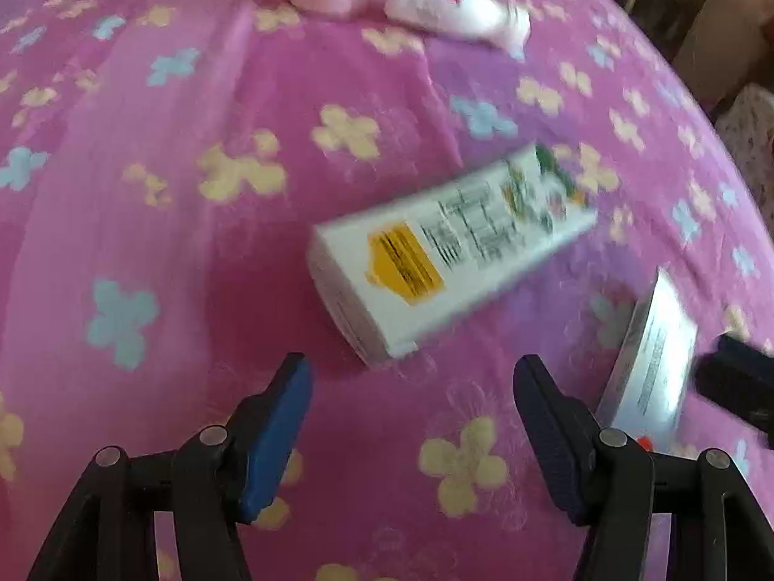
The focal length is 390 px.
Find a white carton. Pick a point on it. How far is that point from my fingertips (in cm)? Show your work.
Where the fingertips would meet: at (411, 369), depth ≈ 13.1 cm
White carton: at (452, 252), depth ≈ 13.2 cm
Forward = object depth - fingertip depth = 13.2 - 13.1 = 0.1 cm
Right of the fingertips ≈ 1.4 cm
Down from the fingertips ≈ -4.0 cm
Straight-line distance = sqrt(forward^2 + right^2 + down^2) = sqrt(0.1^2 + 1.4^2 + (-4.0)^2) = 4.2 cm
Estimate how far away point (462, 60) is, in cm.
25.5
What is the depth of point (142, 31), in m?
0.20
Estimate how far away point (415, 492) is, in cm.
12.9
